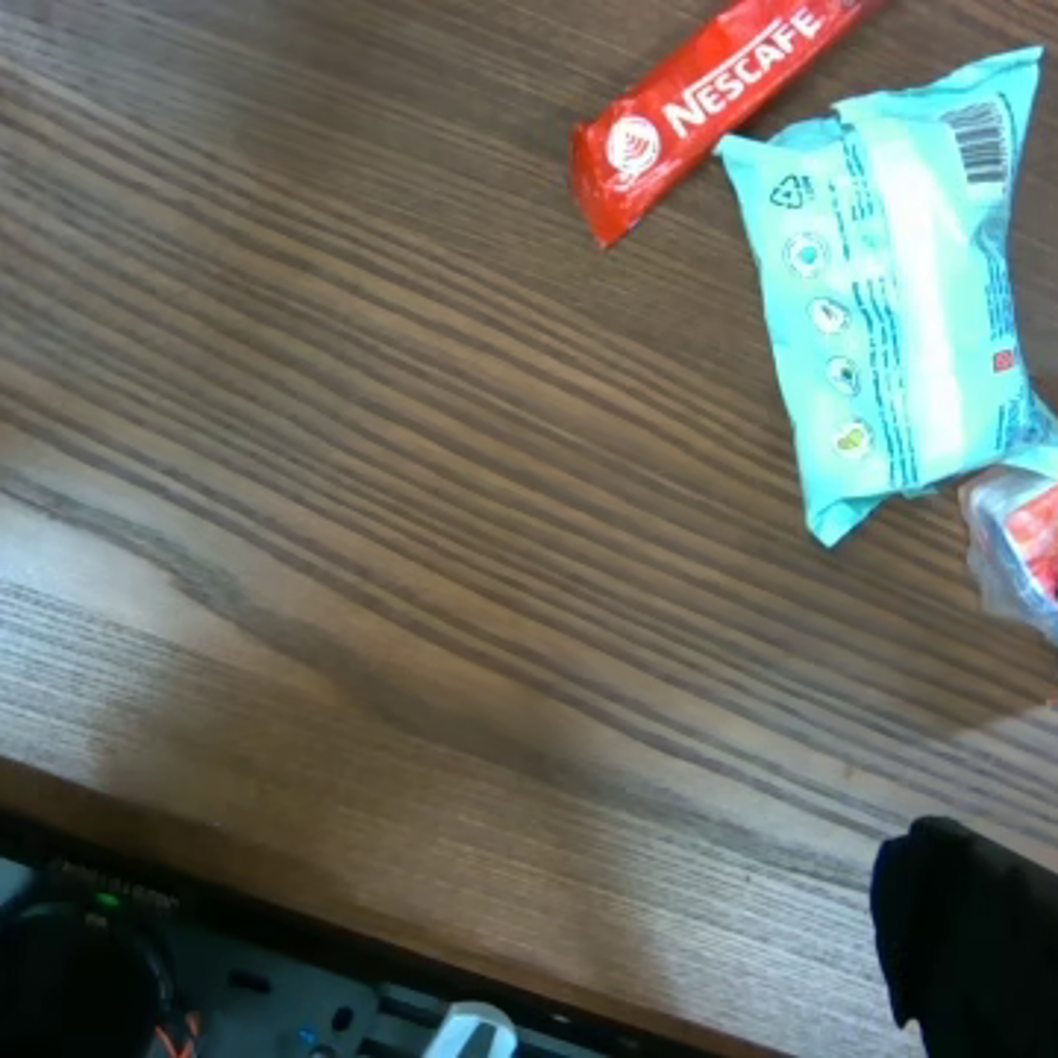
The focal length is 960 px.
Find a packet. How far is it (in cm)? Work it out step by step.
Location: (871, 189)
Endpoints: (877, 96), (967, 471)
Apparent size = √((967 − 877)² + (471 − 96)²) = 386 px
True size ≈ 10.4 cm
Depth = focal length × true size ÷ apparent size = 960 × 10.4 ÷ 386 = 25.9 cm
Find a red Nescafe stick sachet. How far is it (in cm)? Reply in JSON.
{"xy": [636, 148], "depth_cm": 26.9}
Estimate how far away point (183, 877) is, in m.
0.346
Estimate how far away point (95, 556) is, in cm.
31.4
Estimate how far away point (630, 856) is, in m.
0.344
